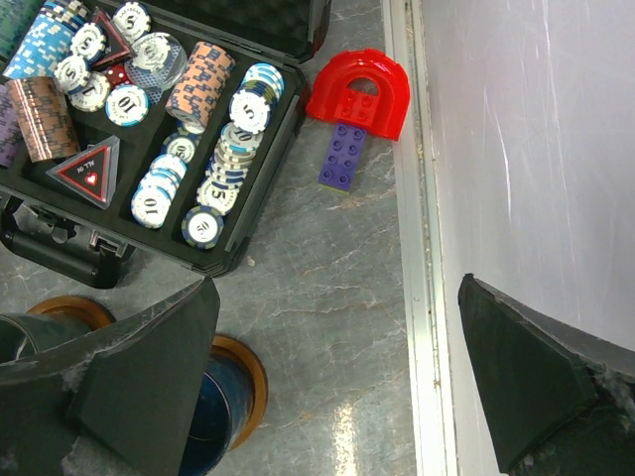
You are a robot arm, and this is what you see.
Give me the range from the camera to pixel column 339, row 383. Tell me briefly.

That's 40.8 cm.

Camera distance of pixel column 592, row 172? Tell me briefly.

Roughly 16.8 cm.

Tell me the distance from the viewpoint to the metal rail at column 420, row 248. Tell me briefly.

Its depth is about 42.2 cm.

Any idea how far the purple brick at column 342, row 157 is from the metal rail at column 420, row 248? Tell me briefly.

That's roughly 11.8 cm.

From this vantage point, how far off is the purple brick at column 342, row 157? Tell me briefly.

Looks like 41.9 cm.

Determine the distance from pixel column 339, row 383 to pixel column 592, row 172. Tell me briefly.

30.5 cm

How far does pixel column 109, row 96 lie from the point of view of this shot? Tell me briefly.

The camera is 40.7 cm from pixel column 109, row 96.

